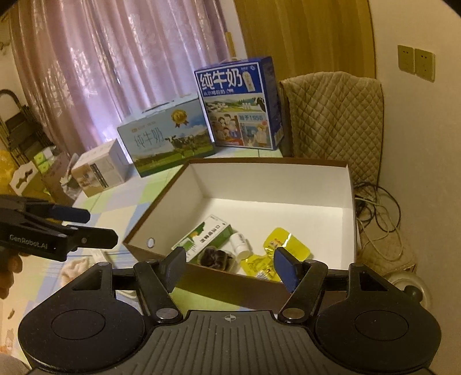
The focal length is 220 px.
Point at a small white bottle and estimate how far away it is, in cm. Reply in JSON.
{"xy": [242, 251], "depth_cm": 37.0}
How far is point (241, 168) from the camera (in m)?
0.440
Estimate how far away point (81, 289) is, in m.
0.064
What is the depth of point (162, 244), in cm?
40.6
